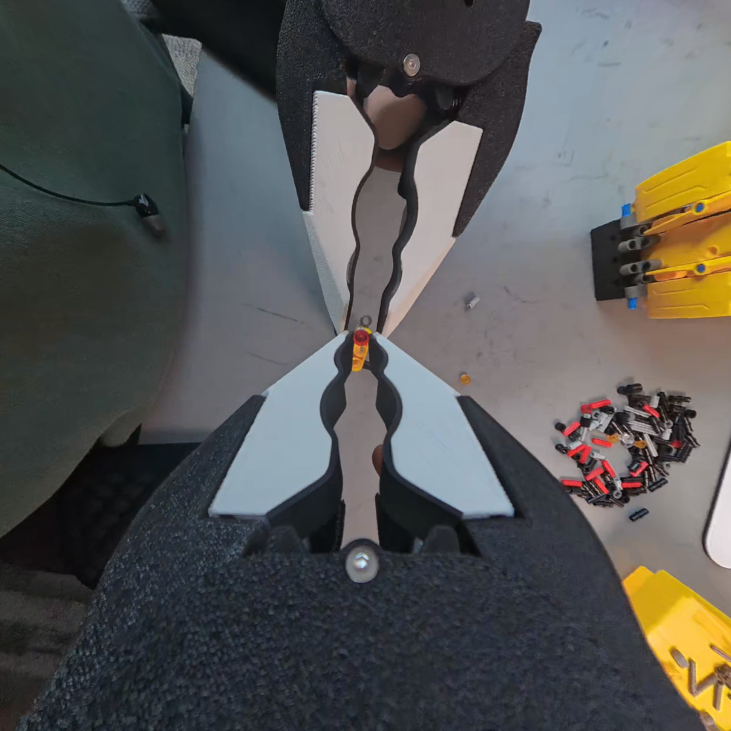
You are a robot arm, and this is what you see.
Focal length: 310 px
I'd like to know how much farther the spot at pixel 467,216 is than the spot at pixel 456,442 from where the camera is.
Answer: 2.2in
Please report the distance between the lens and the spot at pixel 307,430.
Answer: 3.2in
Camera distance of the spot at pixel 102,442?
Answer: 9.3in
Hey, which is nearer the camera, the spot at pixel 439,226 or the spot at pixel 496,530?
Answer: the spot at pixel 496,530
